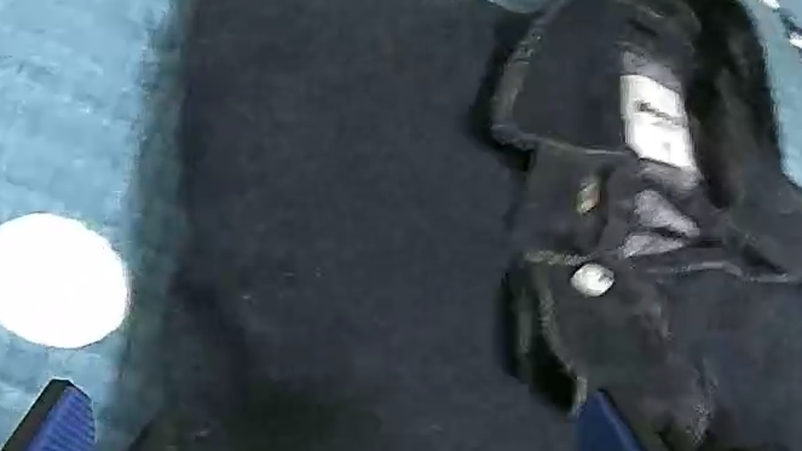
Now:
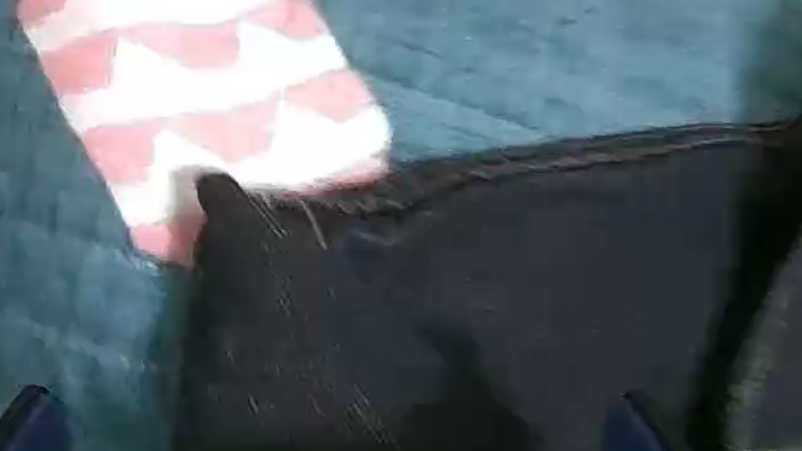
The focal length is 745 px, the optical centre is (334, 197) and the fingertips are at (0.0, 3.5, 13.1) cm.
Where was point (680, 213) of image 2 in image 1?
[459, 21]
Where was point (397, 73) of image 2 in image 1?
out of view
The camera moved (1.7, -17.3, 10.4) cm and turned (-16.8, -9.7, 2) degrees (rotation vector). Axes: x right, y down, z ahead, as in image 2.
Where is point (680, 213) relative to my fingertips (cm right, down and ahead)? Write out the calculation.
Match in image 1: (459, 21)
Lens distortion: large, but it mostly cancels out here
Corrected for the turn = (459, 21) rotated by (16.8, 9.7, -2) degrees = (609, -259)
Disparity in y = -259 - 213 = -472 px
Pixels from centre = -259 - 197 = -456 px
Depth = (focal length · move down - pixels from centre · move ahead) / disparity = (745 · (-17.3) - (-456) · 10.4) / (-472) = (-12888.5 - (-4742.4)) / (-472) = -8146.1 / (-472) = 17.3 cm
Right of the camera ≈ 8.7 cm
Down from the camera ≈ 0.4 cm
From the fingertips = (right, down, depth) - fingertips = (8.7, 0.4, 17.3) - (0.0, 3.5, 13.1) = (8.7, -3.1, 4.2) cm
Between the fingers? no
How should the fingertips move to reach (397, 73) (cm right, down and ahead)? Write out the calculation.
Match in image 1: out of view, so can't triangulate
Depth by eye ≈ 16.4 cm
Right of the camera = (x - centre x) · depth / focal length = (397 - 334) · 16.4 / 745 = 1.4 cm
Down from the camera = (y - centre y) · depth / focal length = (73 - 197) · 16.4 / 745 = -2.7 cm
From the fingertips = (right, down, depth) - fingertips = (1.4, -2.7, 16.4) - (0.0, 3.5, 13.1) = (1.4, -6.2, 3.3) cm
Between the fingers? no
